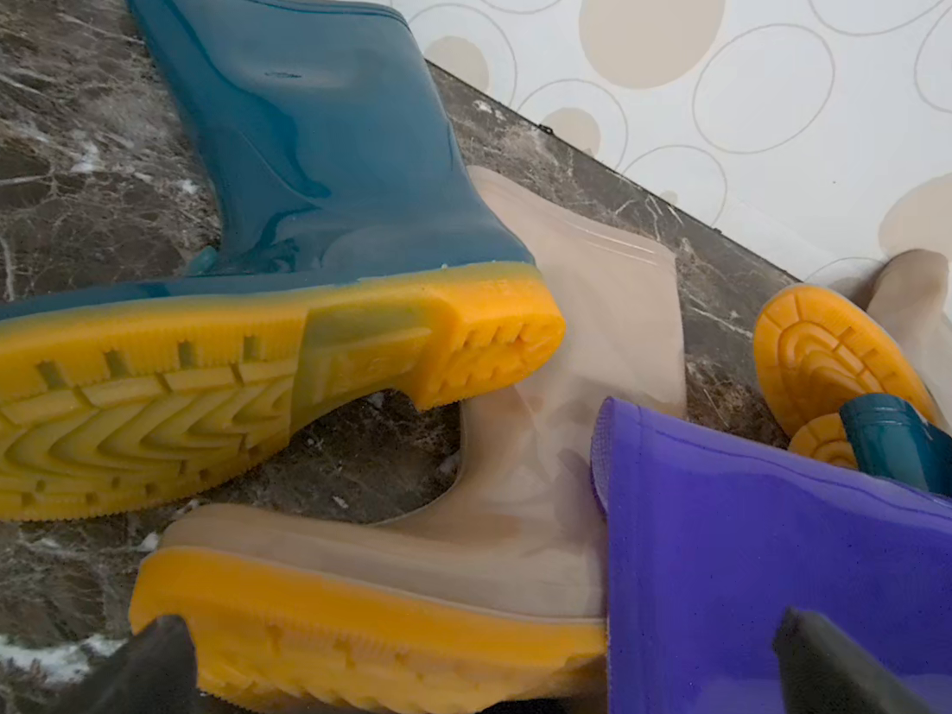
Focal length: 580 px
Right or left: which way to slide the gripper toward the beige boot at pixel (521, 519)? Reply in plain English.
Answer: To reach the beige boot at pixel (521, 519), the hand has to go right.
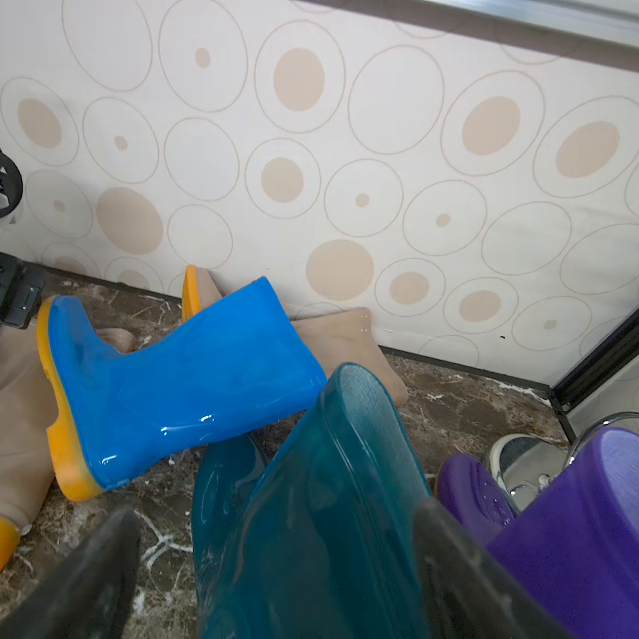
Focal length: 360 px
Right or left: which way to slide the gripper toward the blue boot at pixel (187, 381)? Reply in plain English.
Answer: To reach the blue boot at pixel (187, 381), the hand has to go left.
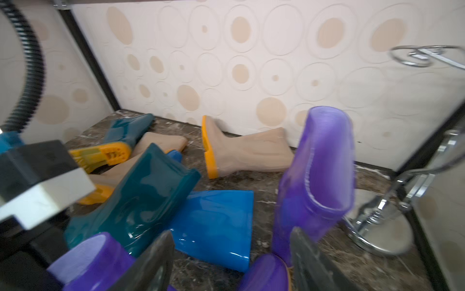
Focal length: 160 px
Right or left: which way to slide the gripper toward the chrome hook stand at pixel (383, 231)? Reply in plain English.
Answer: To reach the chrome hook stand at pixel (383, 231), the hand has to go right.
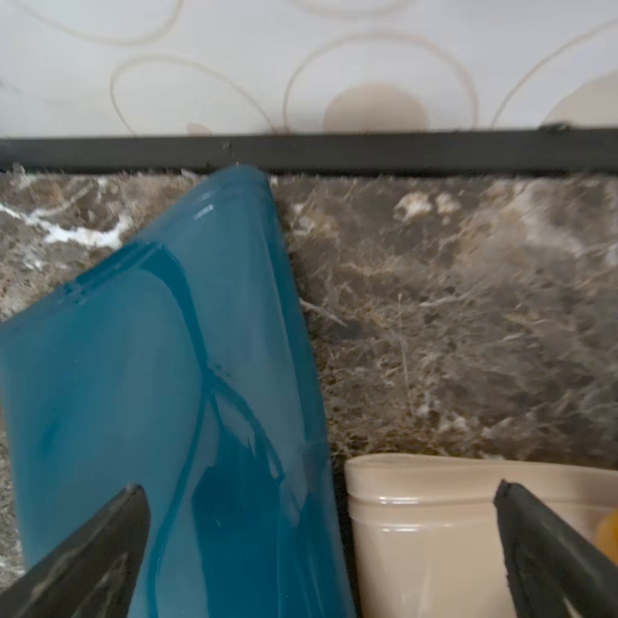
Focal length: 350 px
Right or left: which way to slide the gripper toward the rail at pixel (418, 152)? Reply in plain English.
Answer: To reach the rail at pixel (418, 152), the hand has to go right.
